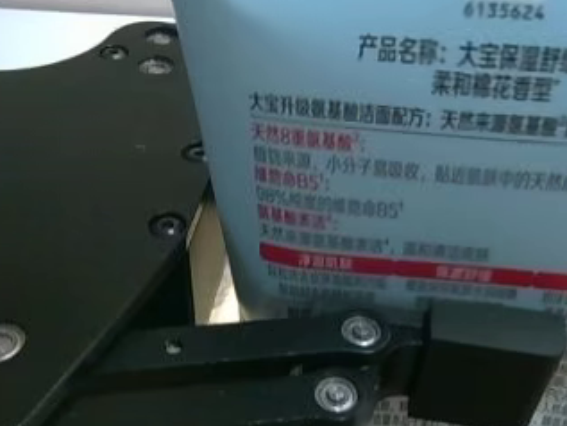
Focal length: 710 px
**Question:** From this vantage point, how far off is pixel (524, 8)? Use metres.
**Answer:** Close to 0.063 m.

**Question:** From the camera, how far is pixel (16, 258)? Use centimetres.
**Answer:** Approximately 8.9 cm.

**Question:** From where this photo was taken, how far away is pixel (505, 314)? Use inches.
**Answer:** Somewhere near 3.3 in.

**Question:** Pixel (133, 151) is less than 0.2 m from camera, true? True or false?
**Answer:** True.

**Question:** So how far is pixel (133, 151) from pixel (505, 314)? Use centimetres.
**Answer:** About 5.7 cm.

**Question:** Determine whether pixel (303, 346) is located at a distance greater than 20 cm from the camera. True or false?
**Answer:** False.

